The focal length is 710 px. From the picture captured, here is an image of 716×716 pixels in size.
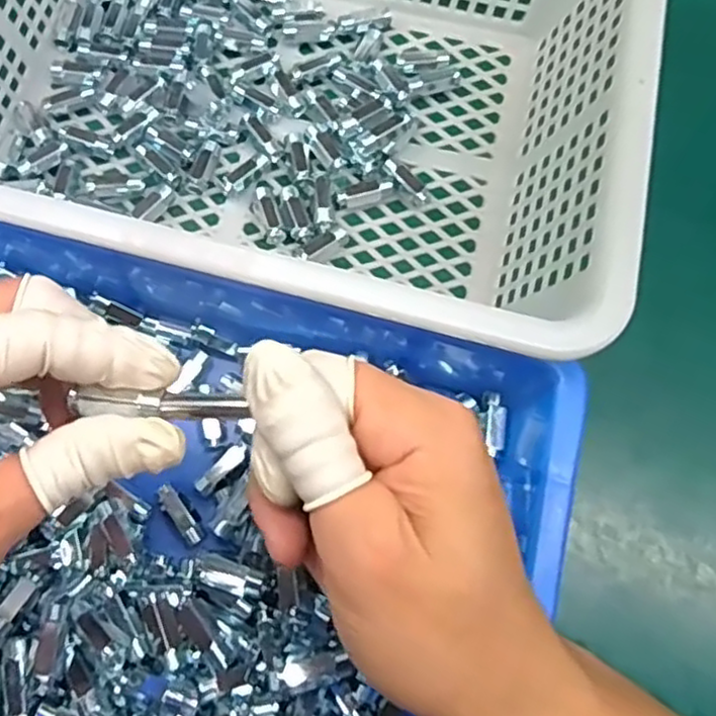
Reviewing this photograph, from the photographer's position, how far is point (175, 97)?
13.50 inches

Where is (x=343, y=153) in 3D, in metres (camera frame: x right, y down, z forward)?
(-0.009, -0.105, 0.348)

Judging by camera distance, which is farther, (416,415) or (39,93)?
(39,93)

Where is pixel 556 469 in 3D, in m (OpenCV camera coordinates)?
(0.066, 0.036, 0.267)

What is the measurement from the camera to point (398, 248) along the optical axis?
1.139 ft

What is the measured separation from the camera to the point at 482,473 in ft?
0.65

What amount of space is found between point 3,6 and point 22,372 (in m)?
0.24

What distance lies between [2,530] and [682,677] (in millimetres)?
269

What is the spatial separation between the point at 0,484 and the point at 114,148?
0.22 meters

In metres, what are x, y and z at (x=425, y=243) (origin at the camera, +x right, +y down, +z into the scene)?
(0.030, -0.058, 0.349)

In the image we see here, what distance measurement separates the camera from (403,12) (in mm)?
375

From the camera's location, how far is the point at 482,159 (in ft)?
1.19

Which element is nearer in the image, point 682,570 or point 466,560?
point 466,560

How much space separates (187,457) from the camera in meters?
0.31

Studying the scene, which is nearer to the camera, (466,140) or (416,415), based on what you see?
(416,415)

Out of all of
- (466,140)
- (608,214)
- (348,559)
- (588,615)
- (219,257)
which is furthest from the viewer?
(466,140)

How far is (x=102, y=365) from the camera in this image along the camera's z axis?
7.24 inches

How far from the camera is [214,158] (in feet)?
1.12

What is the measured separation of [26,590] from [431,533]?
0.17m

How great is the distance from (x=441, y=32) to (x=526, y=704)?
1.050ft

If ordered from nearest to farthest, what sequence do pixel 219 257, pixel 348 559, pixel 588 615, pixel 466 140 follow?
pixel 348 559 < pixel 219 257 < pixel 588 615 < pixel 466 140

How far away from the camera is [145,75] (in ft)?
1.12

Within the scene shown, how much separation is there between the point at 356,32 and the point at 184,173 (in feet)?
0.41
